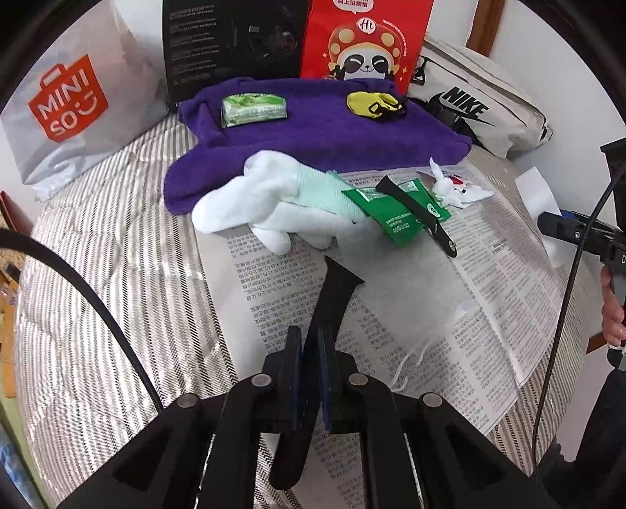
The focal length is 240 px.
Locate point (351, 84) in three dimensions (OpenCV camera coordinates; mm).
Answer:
(72, -316, 312)

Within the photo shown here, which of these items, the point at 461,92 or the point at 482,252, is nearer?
the point at 482,252

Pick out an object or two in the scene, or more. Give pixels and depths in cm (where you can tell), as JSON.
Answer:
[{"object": "green tissue pack", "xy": [252, 108], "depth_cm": 23.1}, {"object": "white Nike bag", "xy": [481, 105], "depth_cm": 29.4}, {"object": "red panda bag", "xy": [368, 39]}, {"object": "striped bedcover", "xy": [117, 274], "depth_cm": 13.9}, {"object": "Miniso bag", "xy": [74, 105]}, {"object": "purple towel", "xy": [313, 132]}]

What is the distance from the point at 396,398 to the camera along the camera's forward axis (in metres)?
0.073

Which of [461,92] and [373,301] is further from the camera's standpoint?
[461,92]

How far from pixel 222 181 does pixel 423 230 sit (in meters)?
0.172

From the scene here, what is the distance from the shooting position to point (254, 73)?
0.875ft

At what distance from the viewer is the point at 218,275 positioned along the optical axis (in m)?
0.149

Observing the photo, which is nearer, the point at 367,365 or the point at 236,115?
the point at 367,365

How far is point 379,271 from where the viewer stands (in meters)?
0.164

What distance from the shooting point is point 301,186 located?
5.68 inches

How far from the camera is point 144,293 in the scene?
0.135 metres

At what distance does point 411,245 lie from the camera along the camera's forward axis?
0.180m

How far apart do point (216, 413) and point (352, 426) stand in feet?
0.147

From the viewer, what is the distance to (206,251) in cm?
15.7

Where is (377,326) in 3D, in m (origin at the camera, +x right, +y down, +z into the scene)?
(0.043, 0.034, 0.143)

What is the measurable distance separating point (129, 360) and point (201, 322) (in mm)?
56

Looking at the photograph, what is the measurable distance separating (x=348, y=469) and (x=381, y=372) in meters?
0.060
